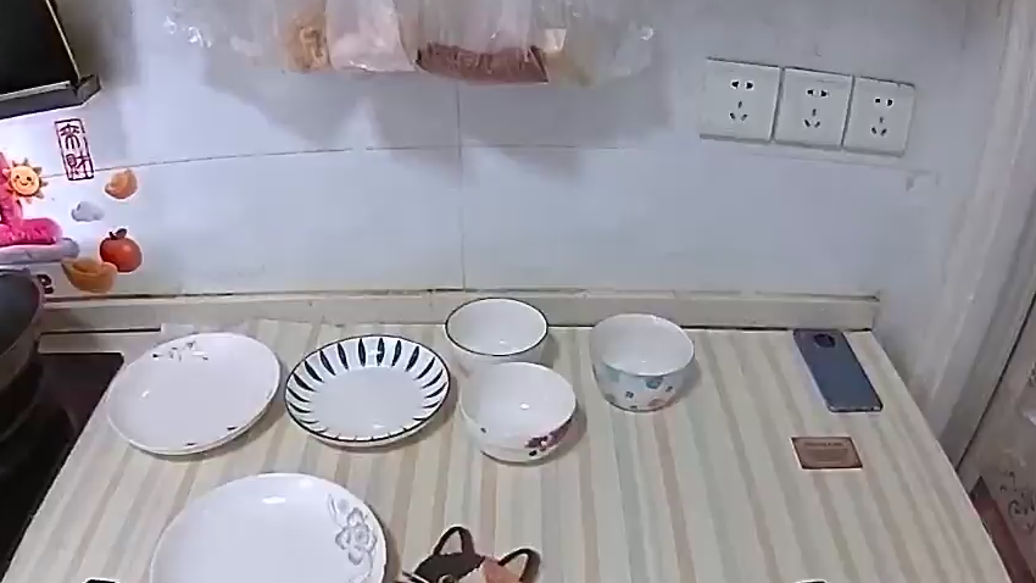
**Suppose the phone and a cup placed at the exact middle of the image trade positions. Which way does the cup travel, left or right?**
Right

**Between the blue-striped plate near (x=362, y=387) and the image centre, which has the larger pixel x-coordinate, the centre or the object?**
The centre

